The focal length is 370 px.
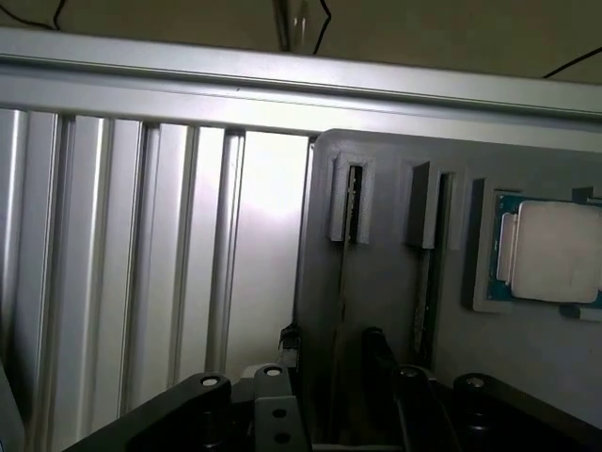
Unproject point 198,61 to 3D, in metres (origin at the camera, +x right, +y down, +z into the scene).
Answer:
(-0.047, -0.077, 0.169)

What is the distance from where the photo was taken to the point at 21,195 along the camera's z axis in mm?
170

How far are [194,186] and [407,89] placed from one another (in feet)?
0.356

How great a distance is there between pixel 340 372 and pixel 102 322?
11.2 centimetres

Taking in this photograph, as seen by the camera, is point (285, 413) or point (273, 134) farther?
point (273, 134)

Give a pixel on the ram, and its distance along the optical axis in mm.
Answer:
[354, 202], 147 mm

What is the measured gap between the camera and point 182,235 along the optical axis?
172 millimetres

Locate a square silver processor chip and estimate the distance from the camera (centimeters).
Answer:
(556, 250), 15.3 centimeters

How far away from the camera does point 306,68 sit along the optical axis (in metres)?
0.170

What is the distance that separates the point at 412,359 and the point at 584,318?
0.246 ft

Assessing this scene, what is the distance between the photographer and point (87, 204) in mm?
170

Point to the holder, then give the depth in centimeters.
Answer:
(376,282), 16.6 centimeters

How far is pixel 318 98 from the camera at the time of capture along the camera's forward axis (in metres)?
0.174

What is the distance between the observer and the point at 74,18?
3.267 ft

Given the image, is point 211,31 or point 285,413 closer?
point 285,413

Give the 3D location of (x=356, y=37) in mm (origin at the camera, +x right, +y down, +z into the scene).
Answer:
(154, -533, 1015)

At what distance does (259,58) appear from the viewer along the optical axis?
169mm

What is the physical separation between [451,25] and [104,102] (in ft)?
3.668

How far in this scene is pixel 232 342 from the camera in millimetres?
172

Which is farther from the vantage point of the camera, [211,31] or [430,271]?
[211,31]
